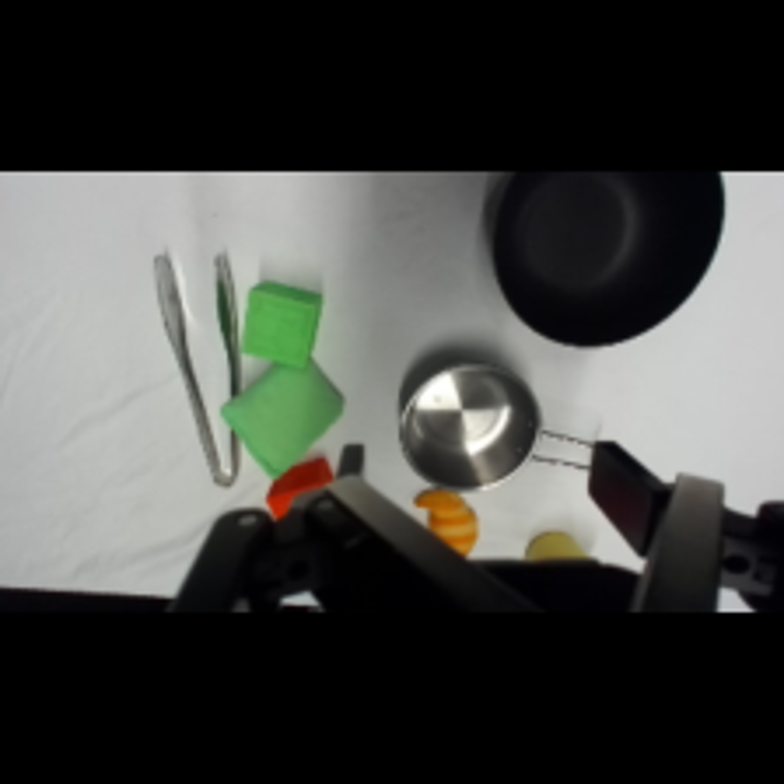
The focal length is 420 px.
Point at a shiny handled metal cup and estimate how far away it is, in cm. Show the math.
Position in the image: (470, 428)
Edges: (475, 364), (499, 480)
Size in the image = sqrt((499 - 475)**2 + (480 - 364)**2) = 118 px
Actual size ~ 11.9 cm
Distance = focal length * actual size / size in the image = 420 * 11.9 / 118 = 42.4 cm
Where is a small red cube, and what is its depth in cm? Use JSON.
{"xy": [316, 474], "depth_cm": 43.1}
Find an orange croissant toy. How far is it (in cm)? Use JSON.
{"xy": [453, 519], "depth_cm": 46.3}
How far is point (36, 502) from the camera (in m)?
0.465
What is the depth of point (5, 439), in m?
0.438
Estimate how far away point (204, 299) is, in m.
0.394
